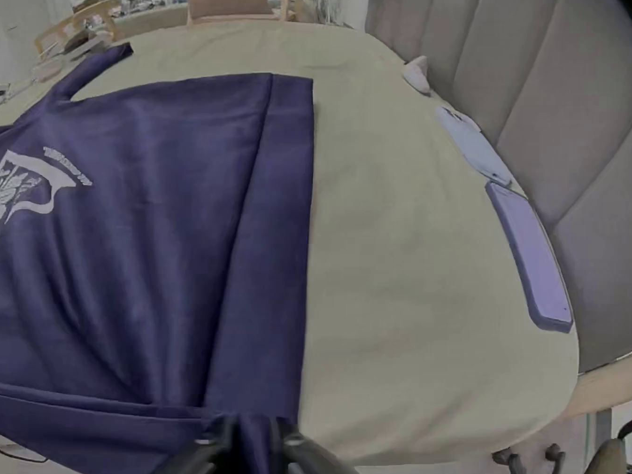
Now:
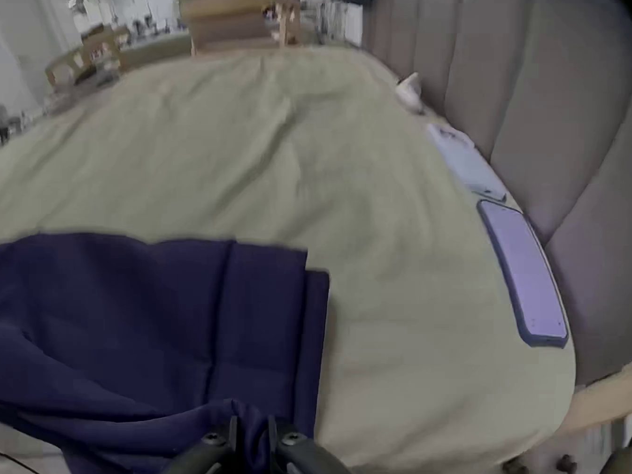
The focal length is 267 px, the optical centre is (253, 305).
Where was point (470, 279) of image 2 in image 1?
[478, 261]
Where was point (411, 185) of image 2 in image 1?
[418, 162]
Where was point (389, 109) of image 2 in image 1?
[396, 88]
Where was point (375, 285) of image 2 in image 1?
[385, 261]
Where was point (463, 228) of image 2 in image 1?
[470, 210]
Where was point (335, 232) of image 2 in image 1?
[343, 203]
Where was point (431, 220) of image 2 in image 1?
[439, 199]
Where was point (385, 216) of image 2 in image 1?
[393, 191]
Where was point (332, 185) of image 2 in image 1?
[339, 156]
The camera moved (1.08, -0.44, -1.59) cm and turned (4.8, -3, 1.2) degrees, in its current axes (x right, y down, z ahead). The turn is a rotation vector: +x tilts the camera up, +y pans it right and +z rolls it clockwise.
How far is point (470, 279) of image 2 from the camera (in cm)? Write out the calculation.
Match in image 1: (478, 261)
Lens distortion: too large to triangulate
Depth: about 17.9 cm
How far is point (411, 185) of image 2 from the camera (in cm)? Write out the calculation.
Match in image 1: (418, 162)
Lens distortion: too large to triangulate
Depth: about 23.2 cm
